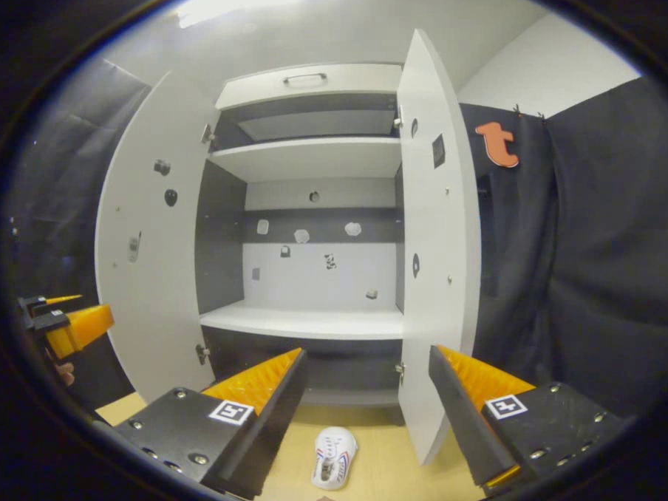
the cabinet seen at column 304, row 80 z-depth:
18.2 in.
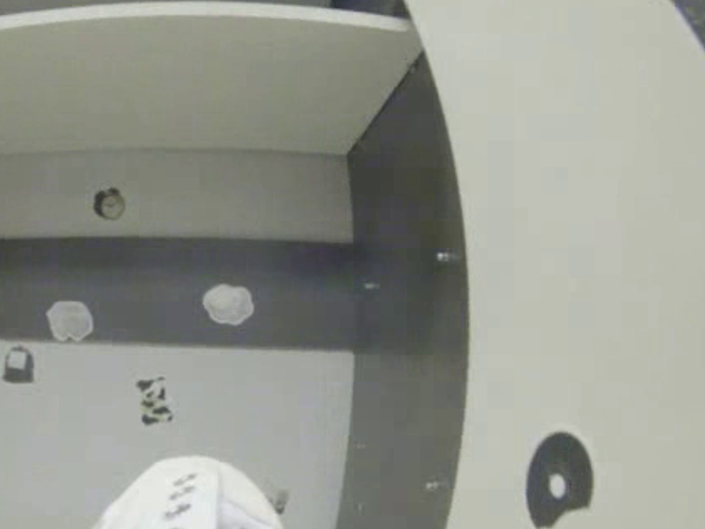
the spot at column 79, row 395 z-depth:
19.0 in.
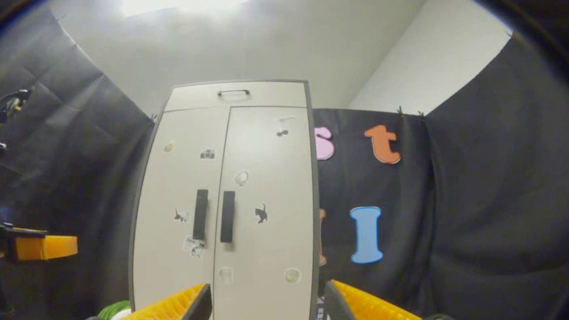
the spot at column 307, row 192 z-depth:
22.3 in.
